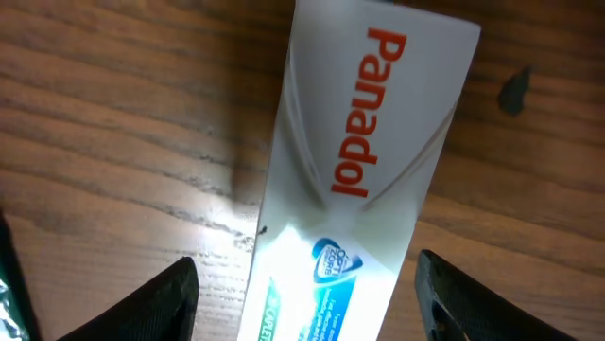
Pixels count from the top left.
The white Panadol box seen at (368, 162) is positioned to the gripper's right.
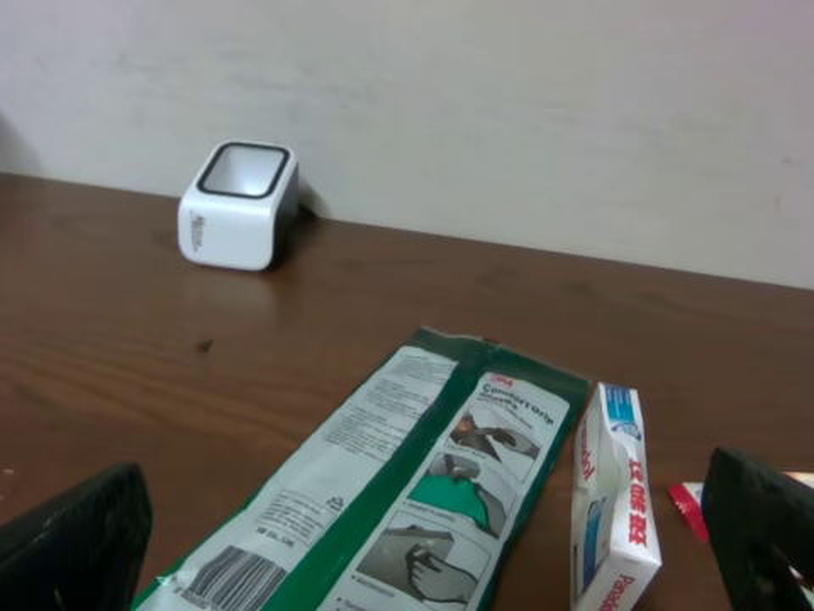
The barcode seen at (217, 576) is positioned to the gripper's left.
